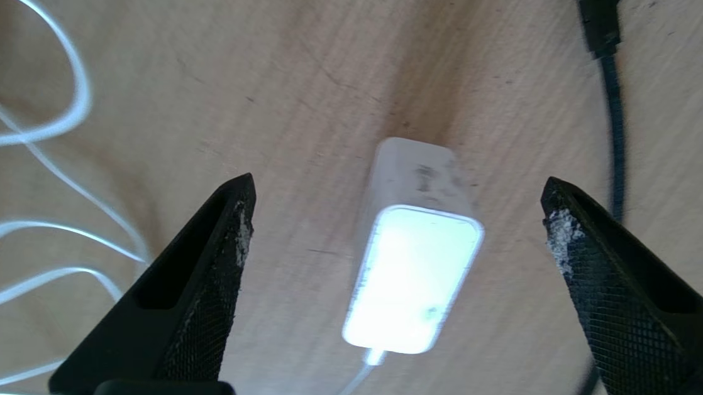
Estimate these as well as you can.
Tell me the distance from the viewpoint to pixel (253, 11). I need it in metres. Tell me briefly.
From the lens, pixel (253, 11) is about 0.142 meters away.

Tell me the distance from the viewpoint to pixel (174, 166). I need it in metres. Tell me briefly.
From the lens, pixel (174, 166) is about 0.161 meters away.

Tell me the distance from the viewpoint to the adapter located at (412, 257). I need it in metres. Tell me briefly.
From the lens, the adapter located at (412, 257) is about 0.107 meters away.

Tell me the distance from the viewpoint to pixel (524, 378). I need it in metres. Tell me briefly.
From the lens, pixel (524, 378) is about 0.187 meters away.

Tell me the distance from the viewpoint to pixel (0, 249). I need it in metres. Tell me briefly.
From the lens, pixel (0, 249) is about 0.173 meters away.

